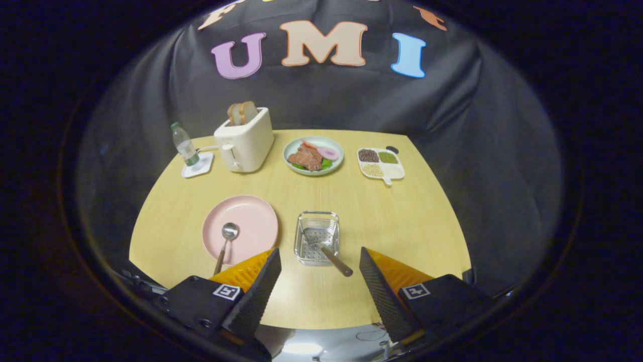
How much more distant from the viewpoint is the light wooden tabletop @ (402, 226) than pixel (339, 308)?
about 0.142 meters

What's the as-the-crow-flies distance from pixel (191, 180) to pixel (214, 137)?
about 0.249 meters

